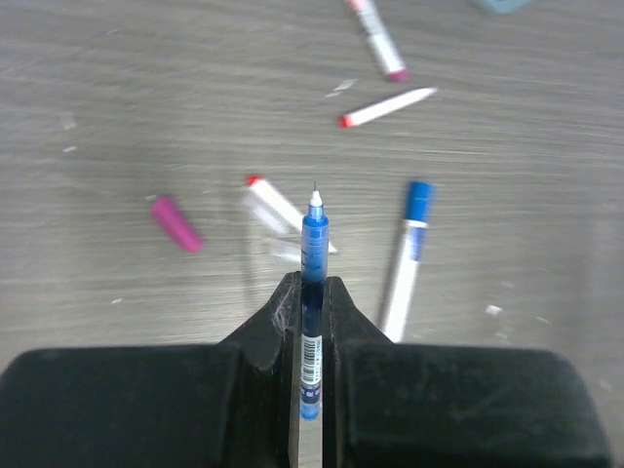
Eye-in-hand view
Pixel [79, 165] is more remote from the camera than pixel [316, 288] by 11.9 cm.
Of pixel [162, 315] and pixel [602, 114], nearest the camera position is pixel [162, 315].
From where the picture was taken, pixel [49, 245] is about 24.0 cm away.
For pixel [219, 449] versus pixel [551, 237], the deeper object is pixel [551, 237].
